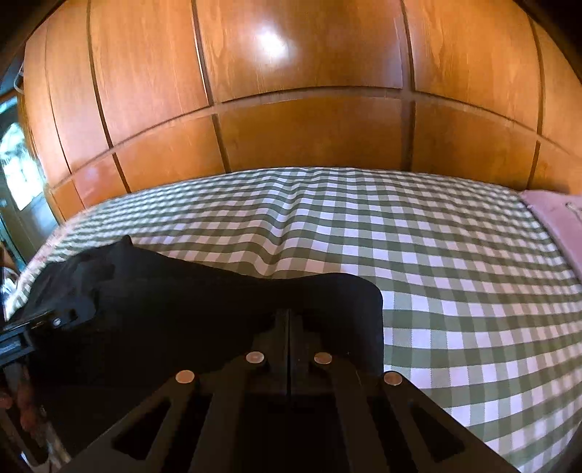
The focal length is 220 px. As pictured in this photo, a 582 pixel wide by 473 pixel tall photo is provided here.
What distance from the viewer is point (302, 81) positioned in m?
0.307

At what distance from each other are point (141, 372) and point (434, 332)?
204 millimetres

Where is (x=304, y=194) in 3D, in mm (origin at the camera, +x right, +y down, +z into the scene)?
(21, -79, 300)

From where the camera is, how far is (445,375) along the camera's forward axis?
0.106m

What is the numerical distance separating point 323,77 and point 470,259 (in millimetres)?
355

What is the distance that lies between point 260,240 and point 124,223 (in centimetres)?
31.2

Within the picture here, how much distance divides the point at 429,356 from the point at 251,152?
43.5 centimetres

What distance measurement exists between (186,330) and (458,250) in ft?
0.860

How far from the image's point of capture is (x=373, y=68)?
0.868 feet

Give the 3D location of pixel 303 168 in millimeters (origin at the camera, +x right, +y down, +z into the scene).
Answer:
(27, -151, 385)

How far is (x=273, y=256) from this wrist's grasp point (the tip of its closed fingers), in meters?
0.093

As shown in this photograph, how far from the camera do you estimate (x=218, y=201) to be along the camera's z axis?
32.3 cm

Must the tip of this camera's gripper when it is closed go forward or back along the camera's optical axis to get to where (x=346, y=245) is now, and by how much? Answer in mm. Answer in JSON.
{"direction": "forward", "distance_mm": 86}

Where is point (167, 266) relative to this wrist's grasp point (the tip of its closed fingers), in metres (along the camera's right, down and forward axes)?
(-0.106, -0.024, 0.044)

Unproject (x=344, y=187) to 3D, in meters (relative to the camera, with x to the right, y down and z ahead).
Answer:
(0.081, -0.093, 0.309)

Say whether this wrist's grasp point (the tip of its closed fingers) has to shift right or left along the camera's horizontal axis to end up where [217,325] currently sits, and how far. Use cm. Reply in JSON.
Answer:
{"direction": "left", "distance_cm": 4.2}

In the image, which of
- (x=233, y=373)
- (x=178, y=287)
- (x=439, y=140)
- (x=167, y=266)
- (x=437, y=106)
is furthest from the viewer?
(x=439, y=140)

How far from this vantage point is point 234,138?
40.0 cm

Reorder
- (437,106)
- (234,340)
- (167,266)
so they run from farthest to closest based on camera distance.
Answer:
(437,106) → (167,266) → (234,340)

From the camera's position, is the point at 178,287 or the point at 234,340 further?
the point at 178,287

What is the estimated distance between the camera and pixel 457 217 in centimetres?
23.7

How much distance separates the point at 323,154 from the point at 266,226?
22.5 cm

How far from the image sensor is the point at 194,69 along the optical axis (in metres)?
0.307

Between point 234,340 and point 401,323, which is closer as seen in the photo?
point 234,340

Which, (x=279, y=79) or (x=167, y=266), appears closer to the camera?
(x=167, y=266)

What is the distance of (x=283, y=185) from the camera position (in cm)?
33.2

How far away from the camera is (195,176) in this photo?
1.553ft
